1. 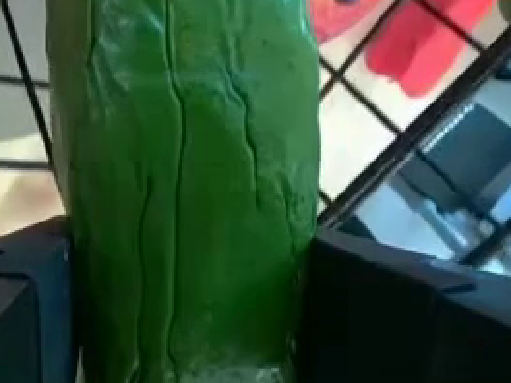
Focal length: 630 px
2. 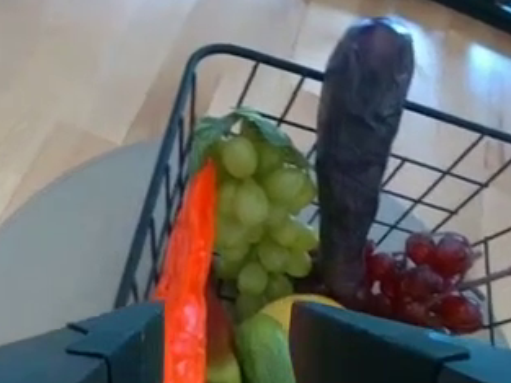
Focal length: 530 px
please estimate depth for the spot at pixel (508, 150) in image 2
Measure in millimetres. 517 mm
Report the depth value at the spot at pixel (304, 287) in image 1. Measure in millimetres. 93 mm
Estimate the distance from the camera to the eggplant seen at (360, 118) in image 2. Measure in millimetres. 259 mm
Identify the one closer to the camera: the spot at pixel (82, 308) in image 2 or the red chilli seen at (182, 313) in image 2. the red chilli seen at (182, 313) in image 2
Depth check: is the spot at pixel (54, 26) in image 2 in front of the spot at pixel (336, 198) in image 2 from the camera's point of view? no
